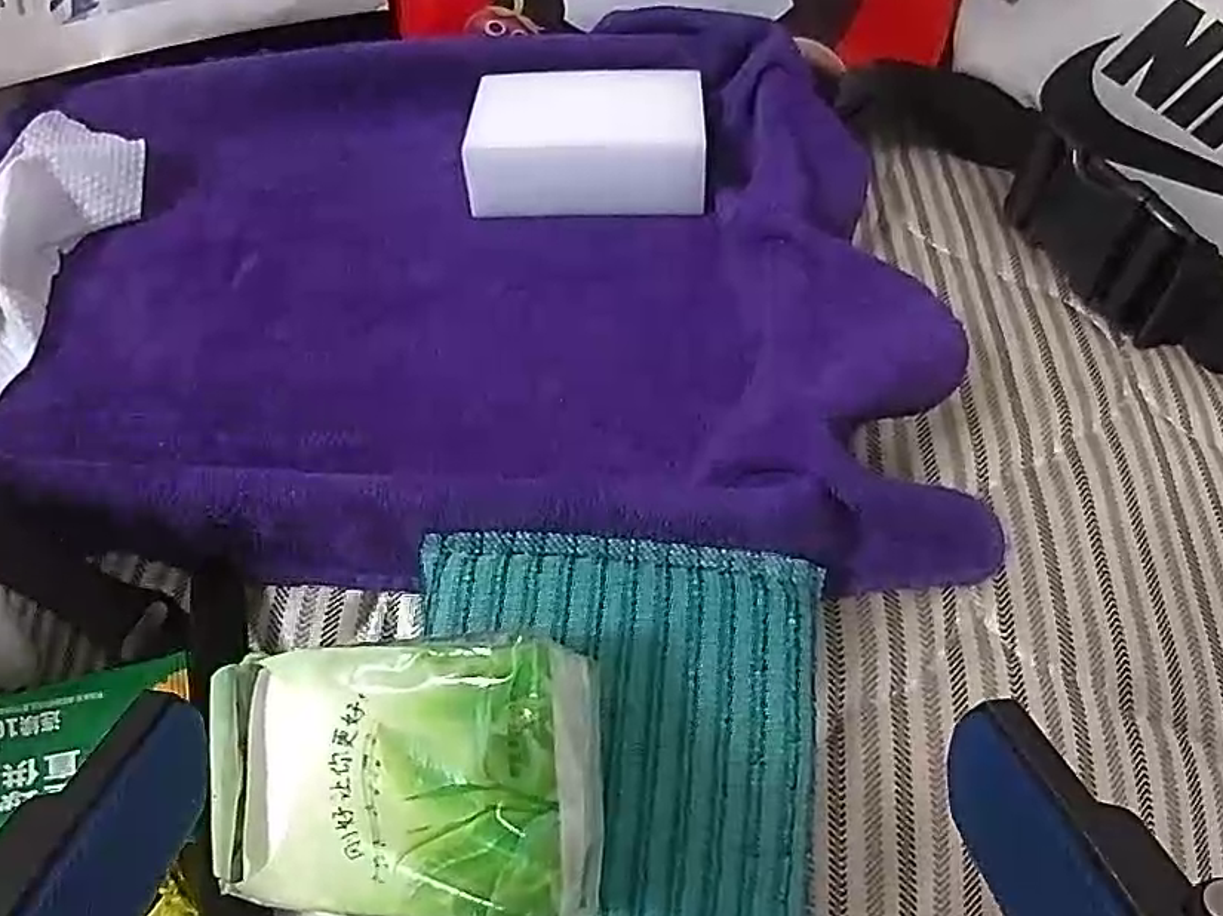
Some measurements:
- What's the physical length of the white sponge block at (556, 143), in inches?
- Looks like 3.1 in.
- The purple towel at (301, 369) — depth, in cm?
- It's about 27.6 cm away.
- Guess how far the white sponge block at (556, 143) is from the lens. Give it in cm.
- 28.6 cm or so.
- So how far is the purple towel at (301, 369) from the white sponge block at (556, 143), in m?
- Approximately 0.110 m.
